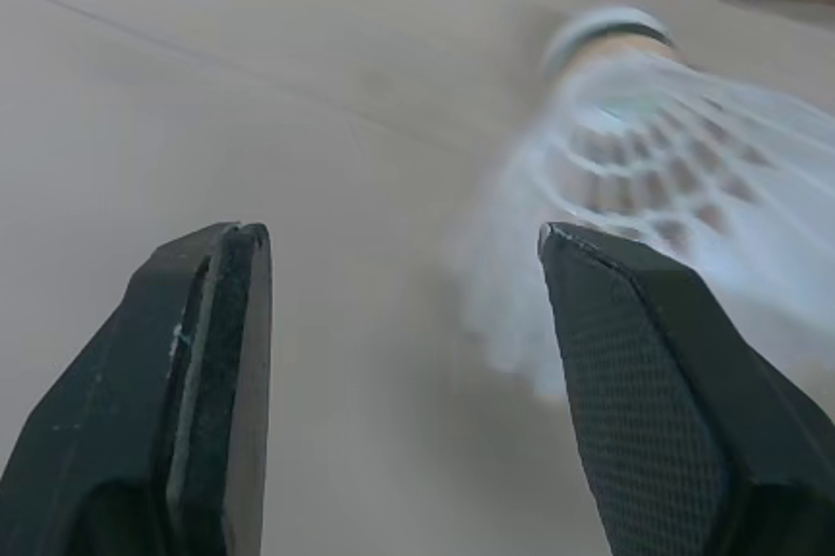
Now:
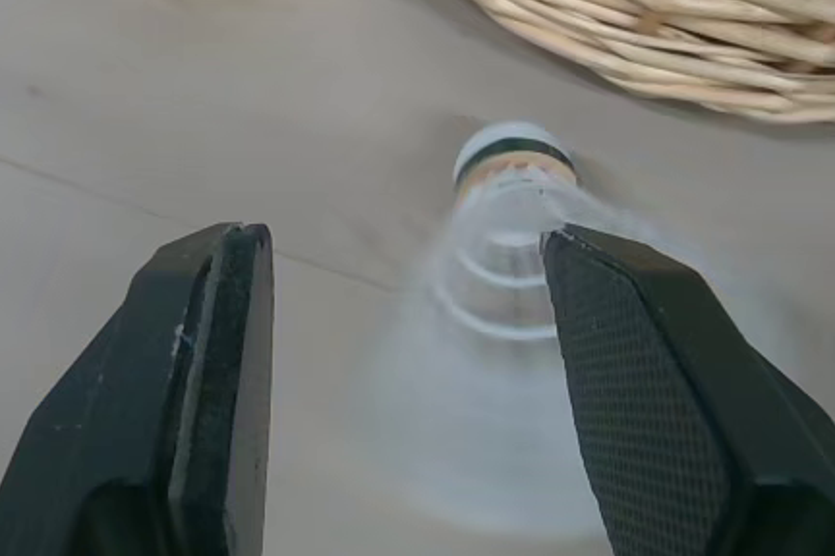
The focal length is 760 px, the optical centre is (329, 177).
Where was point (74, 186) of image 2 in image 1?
[97, 10]
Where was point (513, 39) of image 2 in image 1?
out of view
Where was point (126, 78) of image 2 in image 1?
out of view
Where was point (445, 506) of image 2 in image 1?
[394, 283]
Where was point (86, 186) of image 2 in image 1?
[107, 10]
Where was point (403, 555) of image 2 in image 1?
[344, 312]
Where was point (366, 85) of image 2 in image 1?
out of view
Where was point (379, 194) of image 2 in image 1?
[383, 34]
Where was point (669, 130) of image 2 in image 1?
out of view
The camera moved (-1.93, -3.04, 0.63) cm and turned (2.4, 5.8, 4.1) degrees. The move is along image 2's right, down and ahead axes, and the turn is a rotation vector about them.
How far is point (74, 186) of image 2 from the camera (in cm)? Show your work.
Same point in image 1: (97, 10)
Lens distortion: small
Corrected for the turn = (97, 10) rotated by (-2.4, -5.8, -4.1) degrees = (1, 58)
Shift in y = 58 - 186 = -128 px
Pixels from centre = 58 - 177 = -119 px
Depth = (focal length * move down - pixels from centre * move ahead) / shift = (760 * (-3.04) - (-119) * 0.63) / (-128) = (-2310.4 - (-74.97)) / (-128) = -2235.43 / (-128) = 17.5 cm
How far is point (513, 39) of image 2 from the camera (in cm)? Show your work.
Same point in image 1: out of view, so can't triangulate
Depth ≈ 21.4 cm
